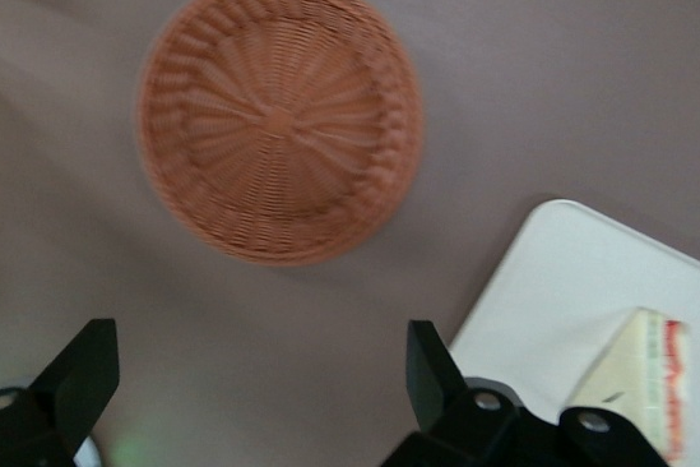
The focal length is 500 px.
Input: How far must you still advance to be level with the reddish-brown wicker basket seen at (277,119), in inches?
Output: 15.1 inches
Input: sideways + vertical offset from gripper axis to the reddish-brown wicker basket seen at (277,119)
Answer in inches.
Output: left 0.5 inches, then up 1.6 inches
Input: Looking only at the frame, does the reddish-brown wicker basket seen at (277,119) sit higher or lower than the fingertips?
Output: higher
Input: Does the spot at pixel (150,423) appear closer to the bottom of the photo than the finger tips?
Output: yes
